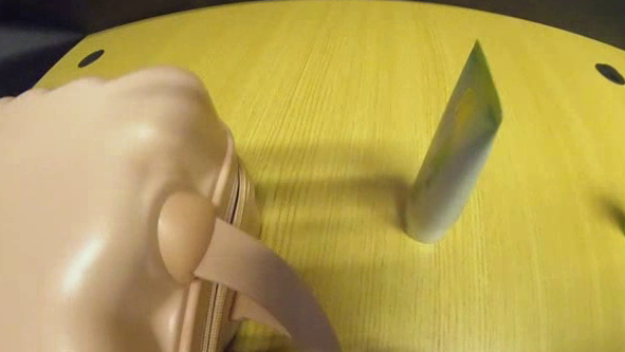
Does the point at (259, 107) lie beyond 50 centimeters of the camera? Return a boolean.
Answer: false
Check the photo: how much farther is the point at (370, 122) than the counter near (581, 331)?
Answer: roughly 14.4 centimeters
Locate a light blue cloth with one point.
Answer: can't see any light blue cloth
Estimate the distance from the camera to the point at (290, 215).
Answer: roughly 26.3 centimeters
